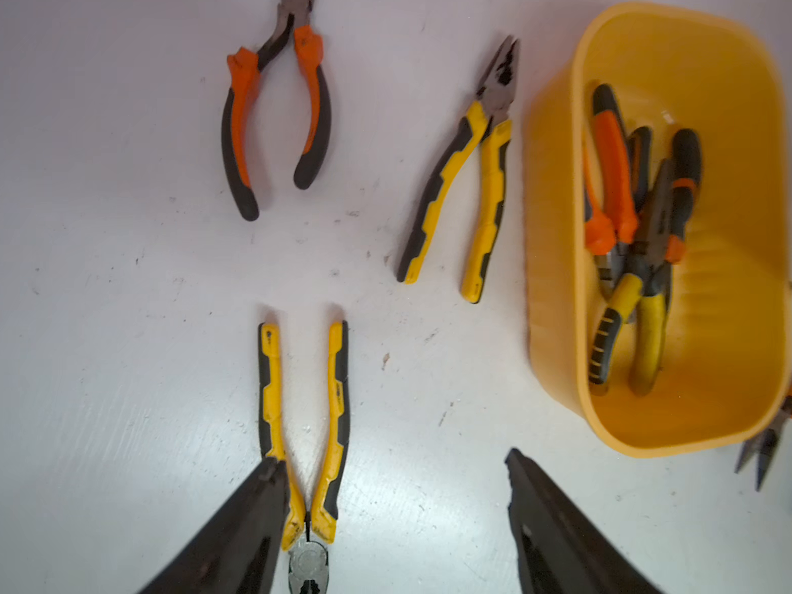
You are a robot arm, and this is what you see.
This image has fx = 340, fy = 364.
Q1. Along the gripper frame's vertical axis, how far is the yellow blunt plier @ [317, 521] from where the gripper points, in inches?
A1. Down: 4.8 inches.

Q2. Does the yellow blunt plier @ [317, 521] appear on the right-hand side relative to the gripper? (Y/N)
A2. N.

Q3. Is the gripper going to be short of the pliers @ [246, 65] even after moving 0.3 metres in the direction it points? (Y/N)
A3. N.

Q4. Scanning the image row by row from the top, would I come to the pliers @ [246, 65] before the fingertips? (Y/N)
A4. Y.

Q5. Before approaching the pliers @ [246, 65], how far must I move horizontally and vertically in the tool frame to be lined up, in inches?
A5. Left: 3.3 inches, up: 4.1 inches.

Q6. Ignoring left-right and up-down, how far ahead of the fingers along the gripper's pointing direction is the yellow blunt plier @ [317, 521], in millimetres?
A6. 59 millimetres.

